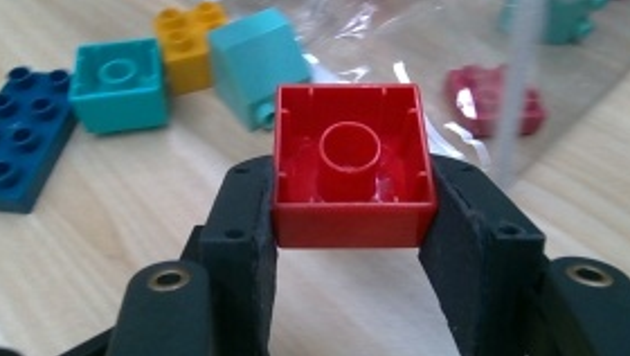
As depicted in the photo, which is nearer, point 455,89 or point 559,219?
point 559,219

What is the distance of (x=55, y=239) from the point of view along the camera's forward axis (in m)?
0.165

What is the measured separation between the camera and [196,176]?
18.3 cm

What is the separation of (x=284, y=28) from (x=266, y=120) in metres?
0.037

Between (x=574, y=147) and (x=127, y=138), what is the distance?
0.593 feet

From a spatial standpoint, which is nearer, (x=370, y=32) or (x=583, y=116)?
(x=583, y=116)

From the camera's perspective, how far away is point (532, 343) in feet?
0.237

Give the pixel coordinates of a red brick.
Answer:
(352, 165)

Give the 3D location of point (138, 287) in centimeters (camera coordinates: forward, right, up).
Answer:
(6.6, -2.4, -1.5)

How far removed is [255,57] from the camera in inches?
7.33

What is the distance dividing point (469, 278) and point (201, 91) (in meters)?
0.162

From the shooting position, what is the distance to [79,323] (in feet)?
0.485

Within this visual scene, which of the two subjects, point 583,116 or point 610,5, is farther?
point 610,5

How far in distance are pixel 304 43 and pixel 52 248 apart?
0.139 meters

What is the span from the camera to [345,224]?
8.9 cm

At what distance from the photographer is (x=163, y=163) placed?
0.187 meters

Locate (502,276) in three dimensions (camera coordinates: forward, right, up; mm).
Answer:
(72, 27, -14)

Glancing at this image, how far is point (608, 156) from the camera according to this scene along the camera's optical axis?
19.8cm
